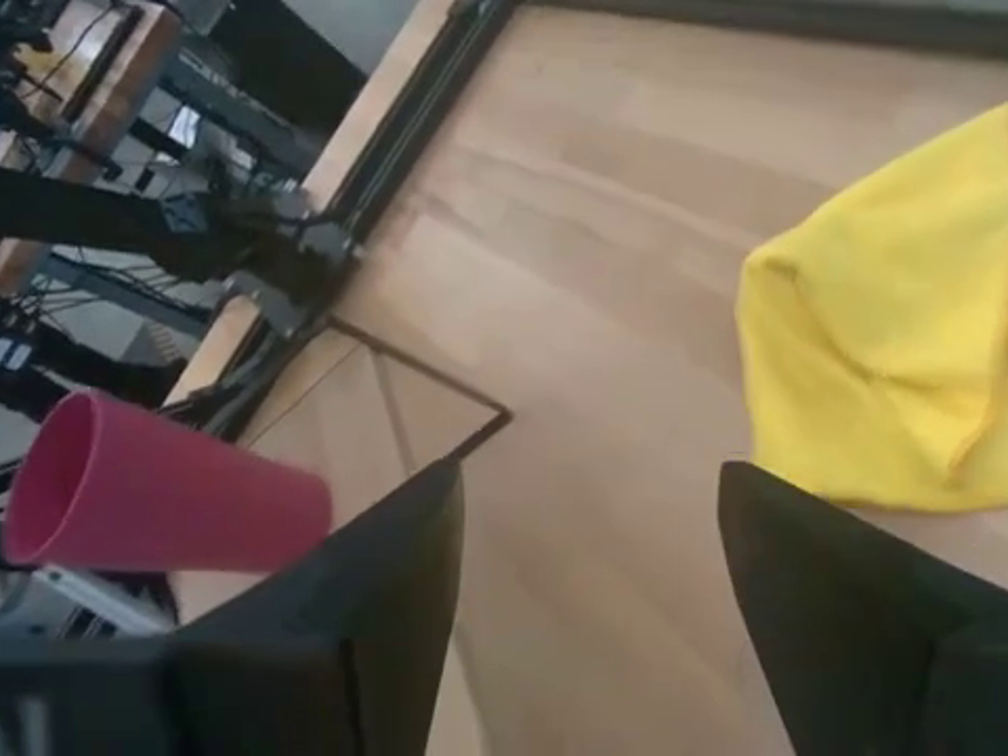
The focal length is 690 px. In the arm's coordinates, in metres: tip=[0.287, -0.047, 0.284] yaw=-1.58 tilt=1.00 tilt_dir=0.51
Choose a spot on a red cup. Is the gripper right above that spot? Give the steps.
Red cup: at (145, 496)
Where the gripper would land: (945, 643)
Offset right in the picture ≈ -0.247 m
Offset up in the picture ≈ 0.052 m
Picture right, in the arm's axes = (cos(yaw), sin(yaw)) = (cos(-1.58), sin(-1.58)) = (-0.009, -1.000)
Picture up, in the arm's axes = (-sin(yaw), cos(yaw)) = (1.000, -0.009)
Move = offset right · picture right + offset up · picture up = -0.247 · (-0.009, -1.000) + 0.052 · (1.000, -0.009) = (0.054, 0.247) m
Target = tip + move = (0.287, -0.047) + (0.054, 0.247) = (0.341, 0.200) m
Distance to move = √(0.054² + 0.247²) = 0.253 m
Lined up (within 0.02 m)? 0.253 ≥ 0.02, so no
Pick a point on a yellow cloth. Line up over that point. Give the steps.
Yellow cloth: at (975, 250)
Where the gripper would land: (945, 643)
Offset right in the picture ≈ 0.062 m
Offset up in the picture ≈ 0.188 m
Picture right, in the arm's axes = (cos(yaw), sin(yaw)) = (cos(-1.58), sin(-1.58)) = (-0.009, -1.000)
Picture up, in the arm's axes = (-sin(yaw), cos(yaw)) = (1.000, -0.009)
Move = offset right · picture right + offset up · picture up = 0.062 · (-0.009, -1.000) + 0.188 · (1.000, -0.009) = (0.187, -0.064) m
Target = tip + move = (0.287, -0.047) + (0.187, -0.064) = (0.474, -0.111) m
Distance to move = √(0.187² + (-0.064)²) = 0.198 m
Lined up before the move (within 0.02 m)? 0.198 ≥ 0.02, so no
